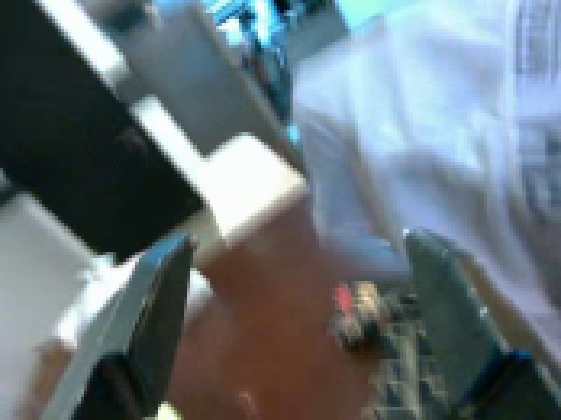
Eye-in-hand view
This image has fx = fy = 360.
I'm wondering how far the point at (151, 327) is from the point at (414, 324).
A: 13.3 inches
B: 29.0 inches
A
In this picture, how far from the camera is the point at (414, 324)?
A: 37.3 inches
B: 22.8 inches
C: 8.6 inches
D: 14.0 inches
D
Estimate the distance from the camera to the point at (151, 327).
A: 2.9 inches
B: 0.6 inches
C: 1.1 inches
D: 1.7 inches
A
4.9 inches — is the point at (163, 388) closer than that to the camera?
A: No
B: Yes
B
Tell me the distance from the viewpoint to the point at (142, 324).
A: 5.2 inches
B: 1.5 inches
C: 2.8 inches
C
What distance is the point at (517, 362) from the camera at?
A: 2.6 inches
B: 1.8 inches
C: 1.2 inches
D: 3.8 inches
A
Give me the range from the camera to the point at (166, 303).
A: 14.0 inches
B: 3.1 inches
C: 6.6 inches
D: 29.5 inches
B
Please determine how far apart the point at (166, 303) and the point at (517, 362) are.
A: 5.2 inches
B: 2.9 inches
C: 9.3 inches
B
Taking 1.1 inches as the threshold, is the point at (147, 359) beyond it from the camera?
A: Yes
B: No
A
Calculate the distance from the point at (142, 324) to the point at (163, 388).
0.6 inches
